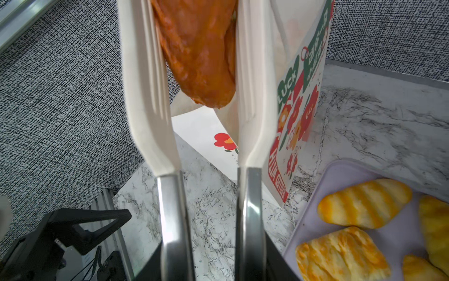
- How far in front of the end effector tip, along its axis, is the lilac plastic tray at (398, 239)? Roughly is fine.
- About 8 cm
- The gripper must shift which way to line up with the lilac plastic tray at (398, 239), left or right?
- Right
